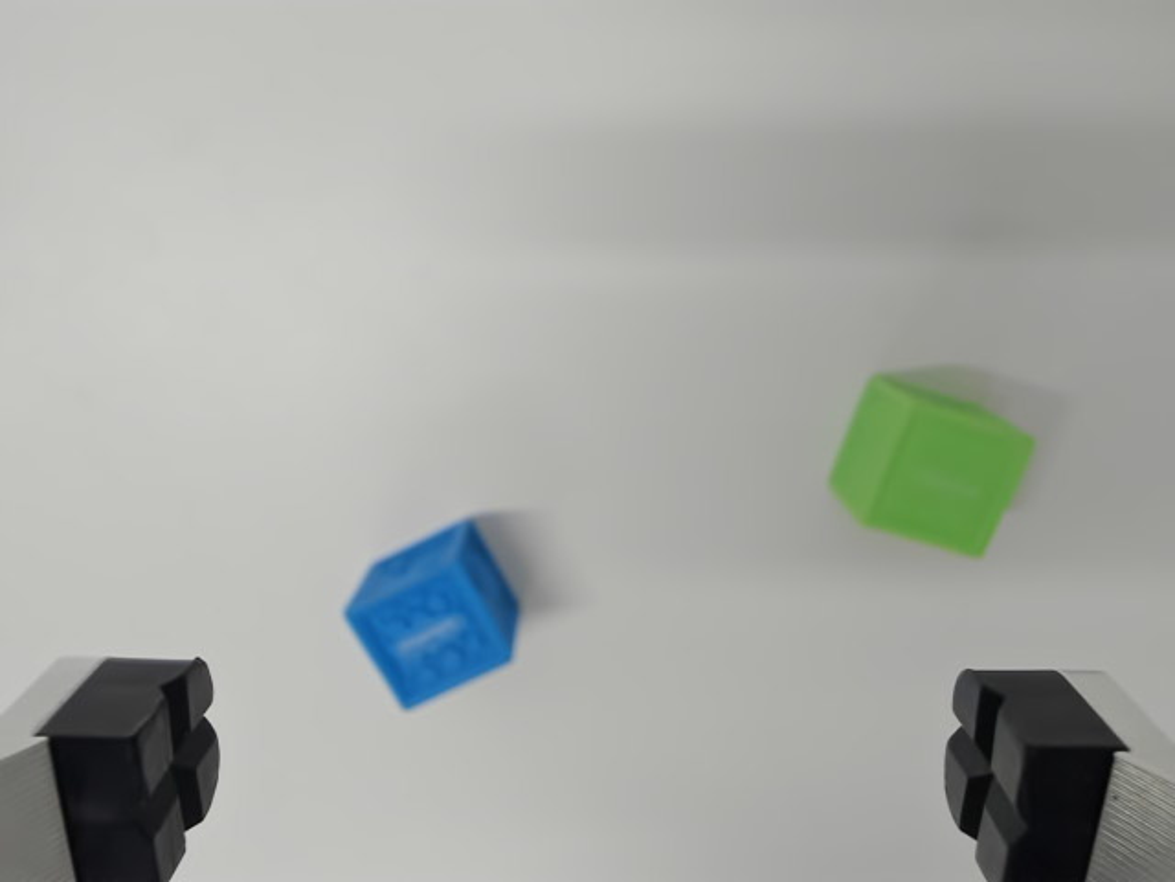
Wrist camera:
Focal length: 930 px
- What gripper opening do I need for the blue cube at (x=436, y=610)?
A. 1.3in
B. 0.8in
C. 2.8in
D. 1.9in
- C
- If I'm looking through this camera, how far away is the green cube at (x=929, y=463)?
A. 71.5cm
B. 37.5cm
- B
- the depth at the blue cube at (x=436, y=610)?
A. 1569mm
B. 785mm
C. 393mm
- C
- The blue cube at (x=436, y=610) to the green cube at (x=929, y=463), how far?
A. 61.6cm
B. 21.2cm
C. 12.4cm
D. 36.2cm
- B
